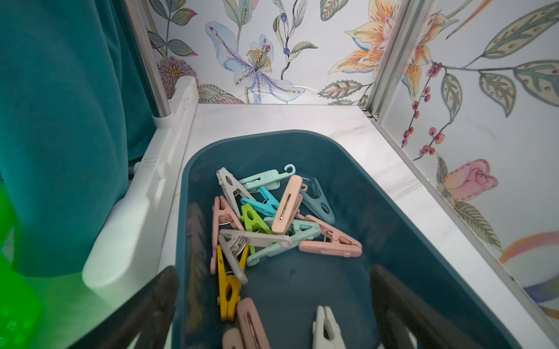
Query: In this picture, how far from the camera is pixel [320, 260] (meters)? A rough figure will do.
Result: 0.18 m.
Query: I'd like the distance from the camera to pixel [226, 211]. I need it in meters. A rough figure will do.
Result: 0.20 m.
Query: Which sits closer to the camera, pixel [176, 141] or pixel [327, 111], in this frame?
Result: Pixel [176, 141].
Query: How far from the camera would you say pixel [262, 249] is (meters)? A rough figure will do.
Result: 0.18 m.
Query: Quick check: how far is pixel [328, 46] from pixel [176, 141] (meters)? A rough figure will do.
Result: 0.36 m.
